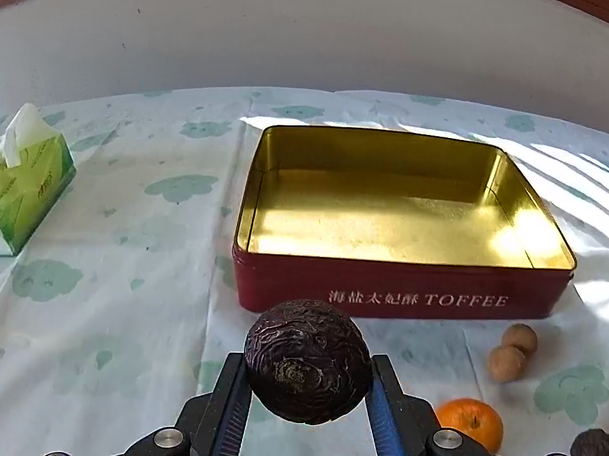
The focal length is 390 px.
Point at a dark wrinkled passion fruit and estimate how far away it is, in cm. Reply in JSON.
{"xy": [308, 370], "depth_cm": 10.4}
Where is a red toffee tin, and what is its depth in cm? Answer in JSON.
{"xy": [400, 300], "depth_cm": 23.5}
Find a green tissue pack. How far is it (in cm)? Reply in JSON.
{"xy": [10, 192], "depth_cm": 27.1}
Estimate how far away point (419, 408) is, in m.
0.086
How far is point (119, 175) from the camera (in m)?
0.368
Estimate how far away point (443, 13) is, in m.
0.557
